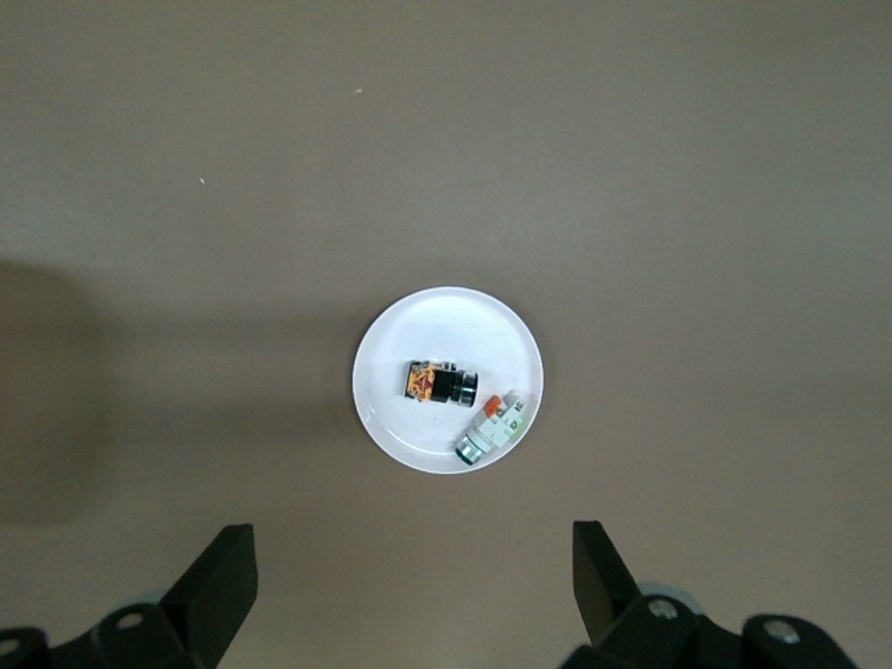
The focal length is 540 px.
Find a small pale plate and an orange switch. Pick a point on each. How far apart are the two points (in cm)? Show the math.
Small pale plate: pixel (435, 326), depth ≈ 52.6 cm
Orange switch: pixel (439, 383), depth ≈ 50.7 cm
Difference across the image ≈ 5.4 cm
Depth difference = 52.6 - 50.7 = 1.9 cm
Total distance = sqrt(difference across the image^2 + depth difference^2) = sqrt(5.4^2 + 1.9^2) = 5.7 cm
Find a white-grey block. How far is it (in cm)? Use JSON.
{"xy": [494, 425], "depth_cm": 51.0}
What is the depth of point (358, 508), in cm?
55.1
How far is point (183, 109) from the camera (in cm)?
48.9
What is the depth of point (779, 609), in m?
0.598
